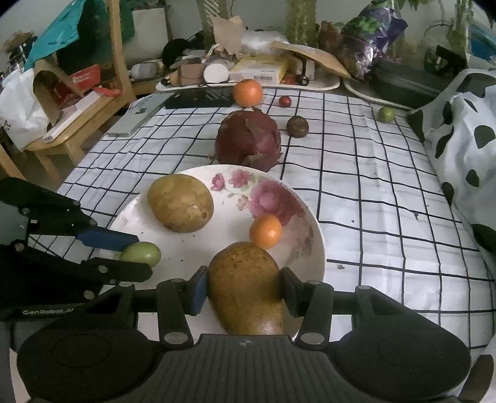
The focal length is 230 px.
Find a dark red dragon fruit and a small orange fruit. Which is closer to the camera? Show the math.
Dark red dragon fruit: pixel (248, 141), depth: about 22.1 cm
Small orange fruit: pixel (265, 232), depth: about 19.0 cm
Comparison: 19.0 < 22.1
Closer to the camera: small orange fruit
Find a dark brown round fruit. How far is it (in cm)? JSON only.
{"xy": [297, 126], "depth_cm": 29.8}
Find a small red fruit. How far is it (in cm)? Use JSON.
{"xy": [285, 101], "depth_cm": 35.6}
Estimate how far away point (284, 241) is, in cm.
20.3
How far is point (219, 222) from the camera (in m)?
0.228
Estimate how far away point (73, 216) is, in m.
0.152
